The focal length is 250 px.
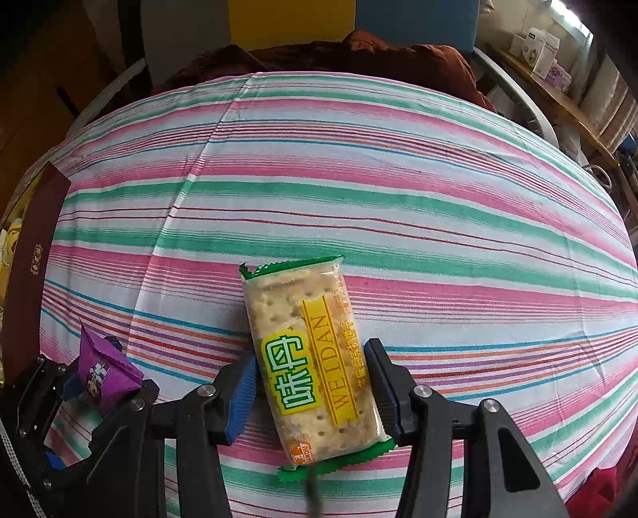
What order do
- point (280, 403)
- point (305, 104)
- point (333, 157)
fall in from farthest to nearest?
point (305, 104) → point (333, 157) → point (280, 403)

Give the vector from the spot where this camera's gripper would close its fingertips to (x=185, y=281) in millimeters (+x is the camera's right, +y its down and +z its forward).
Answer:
(-77, -34, 3)

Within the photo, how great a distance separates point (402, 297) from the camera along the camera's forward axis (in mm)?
129

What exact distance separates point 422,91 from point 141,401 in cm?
35.3

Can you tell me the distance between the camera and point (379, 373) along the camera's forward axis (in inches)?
3.58

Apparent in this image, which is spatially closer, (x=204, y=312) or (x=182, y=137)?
(x=204, y=312)

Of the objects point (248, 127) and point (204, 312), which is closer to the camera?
point (204, 312)

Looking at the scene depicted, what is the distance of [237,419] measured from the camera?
7.5 cm

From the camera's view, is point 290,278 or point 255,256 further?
point 255,256

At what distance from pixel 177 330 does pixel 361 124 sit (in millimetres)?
206

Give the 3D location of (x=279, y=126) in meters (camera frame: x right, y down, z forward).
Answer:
(-0.029, -0.127, 0.176)

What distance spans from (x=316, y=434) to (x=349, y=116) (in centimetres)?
23.1

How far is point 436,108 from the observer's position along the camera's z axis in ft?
0.622

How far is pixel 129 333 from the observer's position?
121 millimetres

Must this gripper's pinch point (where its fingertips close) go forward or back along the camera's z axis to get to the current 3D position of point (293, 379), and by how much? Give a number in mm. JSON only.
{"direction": "back", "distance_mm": 30}

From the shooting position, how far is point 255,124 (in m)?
0.178

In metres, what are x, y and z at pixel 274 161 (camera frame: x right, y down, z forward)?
(-0.028, -0.084, 0.161)

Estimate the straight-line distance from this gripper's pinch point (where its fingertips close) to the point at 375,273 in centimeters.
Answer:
5.2

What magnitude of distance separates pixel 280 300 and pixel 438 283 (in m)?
0.092

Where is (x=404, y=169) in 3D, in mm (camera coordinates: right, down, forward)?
(67, -80, 159)

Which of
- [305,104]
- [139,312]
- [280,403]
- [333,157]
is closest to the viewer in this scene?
[280,403]

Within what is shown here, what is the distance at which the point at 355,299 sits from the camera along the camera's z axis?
129mm

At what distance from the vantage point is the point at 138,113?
0.214 meters

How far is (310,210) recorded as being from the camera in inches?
5.81

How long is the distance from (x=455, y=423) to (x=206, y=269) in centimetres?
14.5

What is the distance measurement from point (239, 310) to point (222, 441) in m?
0.074

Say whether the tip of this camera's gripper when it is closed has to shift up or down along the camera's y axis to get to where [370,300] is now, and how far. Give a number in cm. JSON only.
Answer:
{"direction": "up", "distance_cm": 2.4}
